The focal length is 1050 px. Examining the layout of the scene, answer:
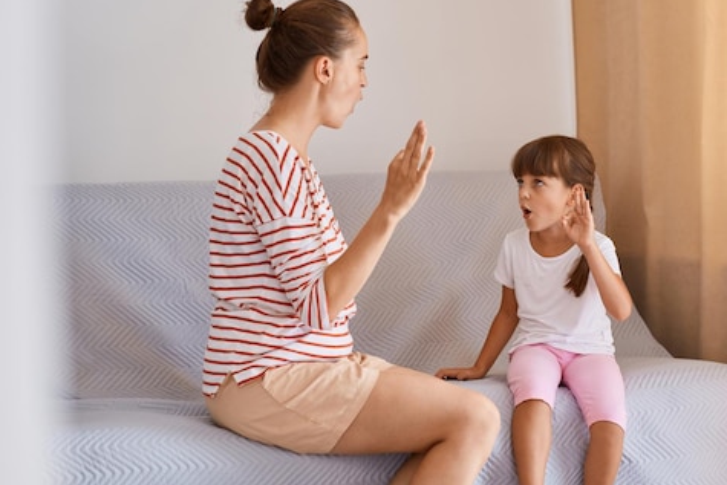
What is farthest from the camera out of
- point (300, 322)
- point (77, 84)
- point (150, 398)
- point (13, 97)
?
point (77, 84)

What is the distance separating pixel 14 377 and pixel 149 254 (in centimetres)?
190

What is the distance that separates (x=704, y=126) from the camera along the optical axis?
7.86 ft

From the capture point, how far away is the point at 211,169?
272cm

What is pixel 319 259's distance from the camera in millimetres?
1671

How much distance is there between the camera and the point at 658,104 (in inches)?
102

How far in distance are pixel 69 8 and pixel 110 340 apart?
89 cm

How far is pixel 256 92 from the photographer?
2.72 m

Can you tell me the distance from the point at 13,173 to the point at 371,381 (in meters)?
1.34

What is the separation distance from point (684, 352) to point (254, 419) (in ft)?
4.18

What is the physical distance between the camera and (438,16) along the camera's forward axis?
293 centimetres

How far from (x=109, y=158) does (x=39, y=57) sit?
2.30 metres

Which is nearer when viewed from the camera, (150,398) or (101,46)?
(150,398)

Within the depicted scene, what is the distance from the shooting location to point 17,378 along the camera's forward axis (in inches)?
15.3

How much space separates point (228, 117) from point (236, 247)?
3.48ft

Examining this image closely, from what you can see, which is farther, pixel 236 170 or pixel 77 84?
pixel 77 84

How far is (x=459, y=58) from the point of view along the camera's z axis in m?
2.95

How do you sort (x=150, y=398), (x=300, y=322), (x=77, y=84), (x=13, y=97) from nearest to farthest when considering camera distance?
(x=13, y=97) → (x=300, y=322) → (x=150, y=398) → (x=77, y=84)

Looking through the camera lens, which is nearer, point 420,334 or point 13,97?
point 13,97

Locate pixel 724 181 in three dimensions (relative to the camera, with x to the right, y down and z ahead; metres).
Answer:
(0.82, -0.14, 2.38)

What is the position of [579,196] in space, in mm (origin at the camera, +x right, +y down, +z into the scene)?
(418, -89, 2029)

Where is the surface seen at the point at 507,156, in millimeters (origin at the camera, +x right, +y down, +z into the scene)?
(413, -246, 3012)

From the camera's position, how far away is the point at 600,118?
9.58ft
